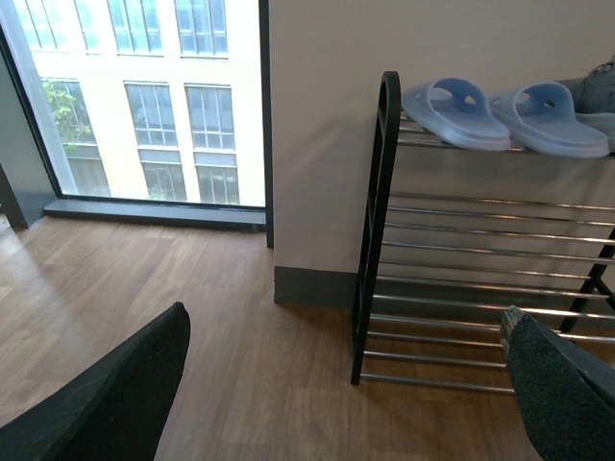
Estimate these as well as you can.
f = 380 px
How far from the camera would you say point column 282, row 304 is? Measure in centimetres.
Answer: Close to 89.8 cm.
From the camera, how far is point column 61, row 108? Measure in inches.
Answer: That's 51.9 in.
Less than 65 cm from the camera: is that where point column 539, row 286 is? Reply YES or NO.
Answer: NO
